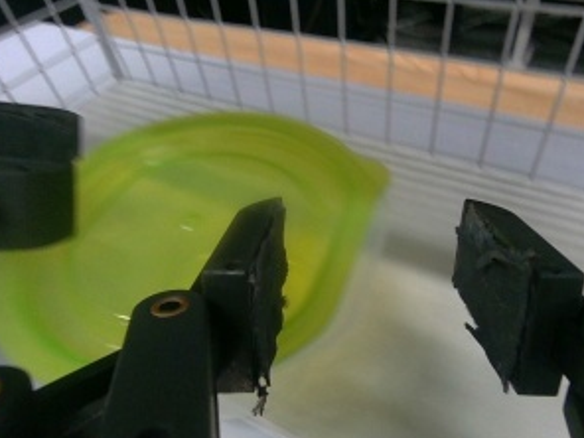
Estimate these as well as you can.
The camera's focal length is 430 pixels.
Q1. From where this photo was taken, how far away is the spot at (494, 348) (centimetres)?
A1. 7.9 cm

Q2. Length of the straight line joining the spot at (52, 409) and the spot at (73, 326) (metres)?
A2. 0.065 m

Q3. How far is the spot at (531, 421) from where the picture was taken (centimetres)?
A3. 13.0 cm

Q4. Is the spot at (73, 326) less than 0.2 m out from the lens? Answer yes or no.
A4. Yes

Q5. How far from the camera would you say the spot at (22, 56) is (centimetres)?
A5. 41.5 cm

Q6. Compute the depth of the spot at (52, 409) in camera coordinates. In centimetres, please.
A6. 6.0 cm

